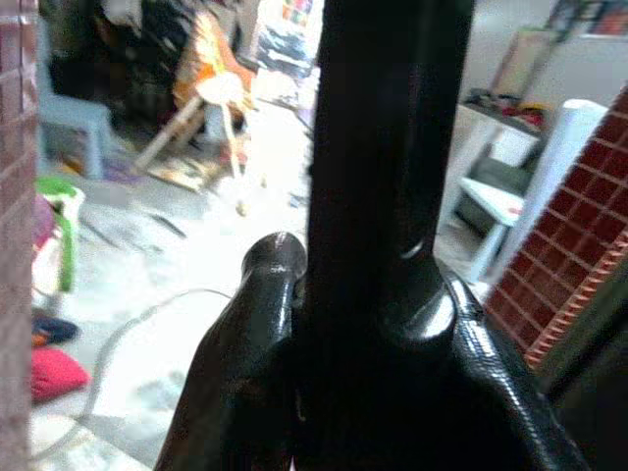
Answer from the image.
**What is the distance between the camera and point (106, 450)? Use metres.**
0.942 metres.

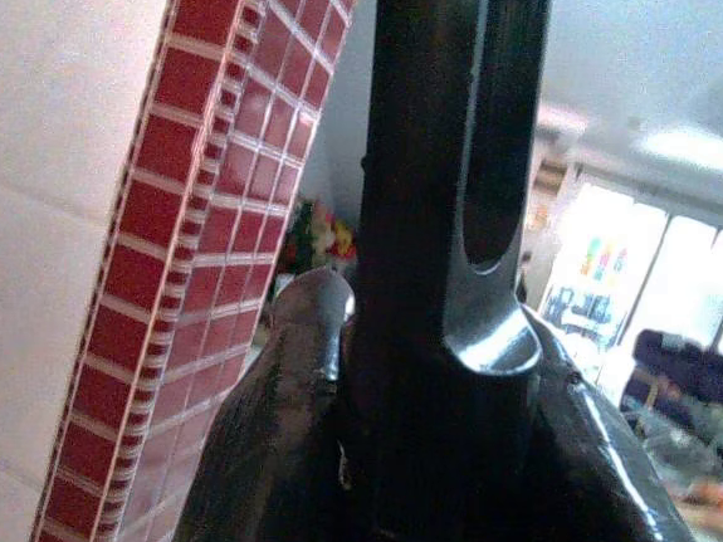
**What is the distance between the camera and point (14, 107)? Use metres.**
0.472 metres.

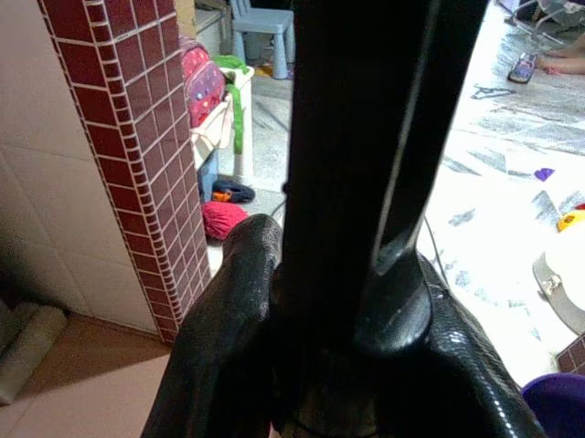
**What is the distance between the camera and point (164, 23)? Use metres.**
0.534 metres.

